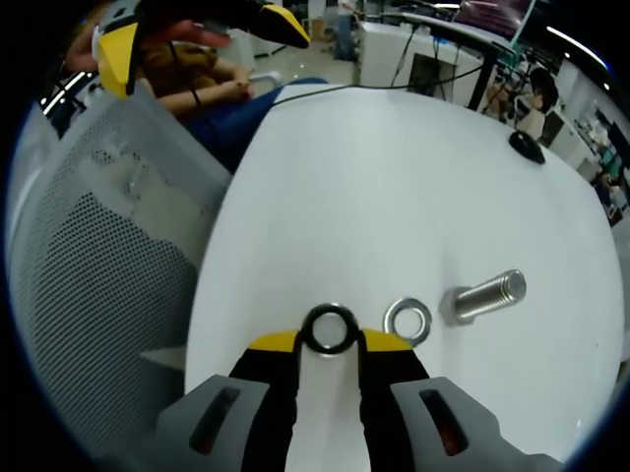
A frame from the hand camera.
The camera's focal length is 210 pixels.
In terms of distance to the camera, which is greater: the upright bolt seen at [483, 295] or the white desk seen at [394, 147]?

The white desk

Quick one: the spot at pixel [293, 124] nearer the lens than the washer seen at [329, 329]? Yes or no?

No

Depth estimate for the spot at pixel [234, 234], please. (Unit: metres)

0.165 m

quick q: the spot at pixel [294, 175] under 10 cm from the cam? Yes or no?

No

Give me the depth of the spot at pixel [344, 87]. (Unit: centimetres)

25.9 cm

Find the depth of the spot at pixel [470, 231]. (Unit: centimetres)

15.8 cm

